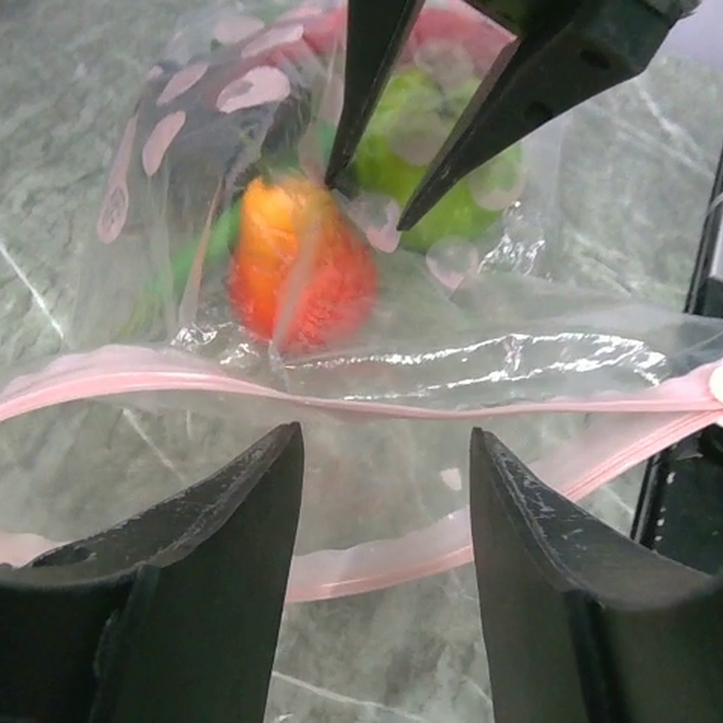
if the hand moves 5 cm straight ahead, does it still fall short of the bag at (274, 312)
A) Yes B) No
A
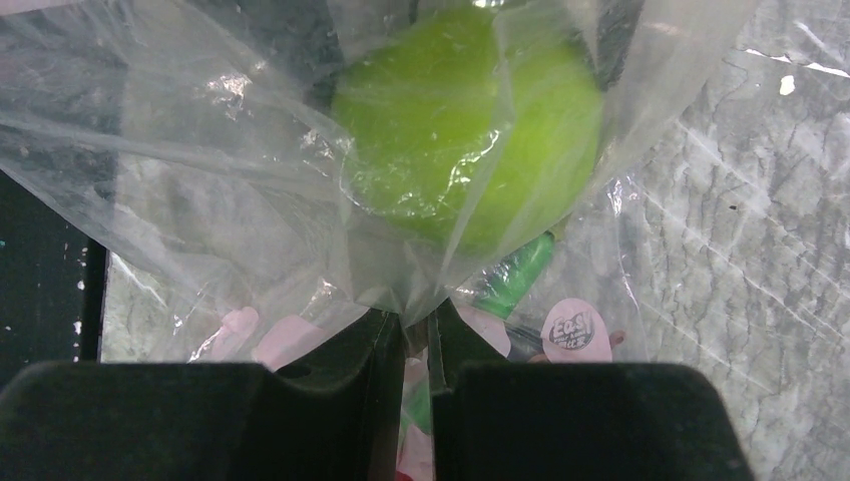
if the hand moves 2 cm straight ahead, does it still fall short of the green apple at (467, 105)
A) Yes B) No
A
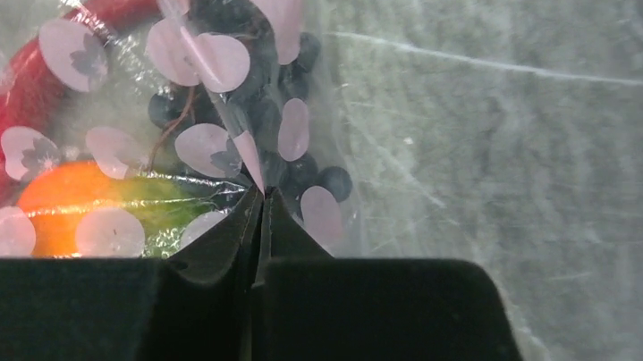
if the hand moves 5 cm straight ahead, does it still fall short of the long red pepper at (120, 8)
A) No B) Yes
B
